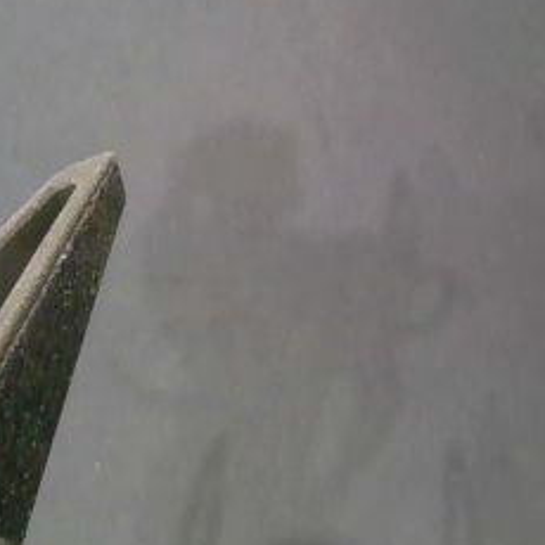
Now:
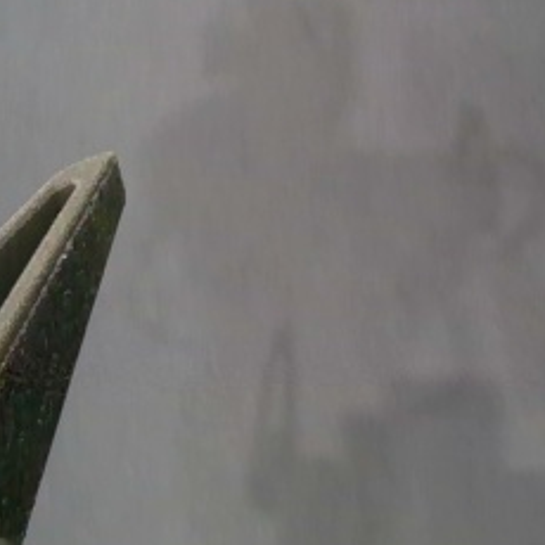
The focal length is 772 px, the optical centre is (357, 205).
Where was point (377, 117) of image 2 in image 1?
[366, 224]
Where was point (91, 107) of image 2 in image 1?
[135, 165]
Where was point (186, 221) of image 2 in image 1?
[193, 274]
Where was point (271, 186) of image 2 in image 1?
[269, 260]
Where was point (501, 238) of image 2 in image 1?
[446, 341]
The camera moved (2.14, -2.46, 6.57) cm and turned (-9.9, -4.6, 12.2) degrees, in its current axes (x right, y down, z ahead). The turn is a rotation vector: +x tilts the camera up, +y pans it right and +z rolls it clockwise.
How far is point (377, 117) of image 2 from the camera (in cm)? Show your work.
In image 1: (366, 224)
Lens distortion: small
Without the rotation = (366, 224) rotated by (9.9, 4.6, -12.2) degrees = (418, 81)
Disparity in x = 418 - 377 = 41 px
Pixels from centre = 418 - 357 = 61 px
Depth = (focal length * move right - pixels from centre * move ahead) / disparity = (772 * 2.14 - 61 * 6.57) / 41 = (1652.08 - 400.77) / 41 = 1251.31 / 41 = 30.5 cm
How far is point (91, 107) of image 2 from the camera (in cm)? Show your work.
In image 1: (135, 165)
Lens distortion: small
Without the rotation = (135, 165) rotated by (9.9, 4.6, -12.2) degrees = (179, 74)
Disparity in x = 179 - 91 = 88 px
Pixels from centre = 179 - 357 = -178 px
Depth = (focal length * move right - pixels from centre * move ahead) / disparity = (772 * 2.14 - (-178) * 6.57) / 88 = (1652.08 - (-1169.46)) / 88 = 2821.54 / 88 = 32.1 cm
